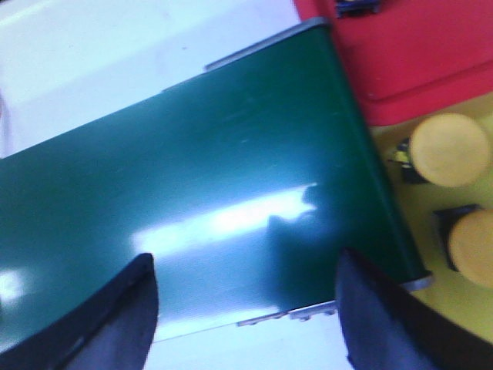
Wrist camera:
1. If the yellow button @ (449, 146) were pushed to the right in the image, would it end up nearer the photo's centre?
No
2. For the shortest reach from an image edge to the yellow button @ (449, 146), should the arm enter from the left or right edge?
Right
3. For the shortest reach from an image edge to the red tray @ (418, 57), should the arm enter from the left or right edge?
Right
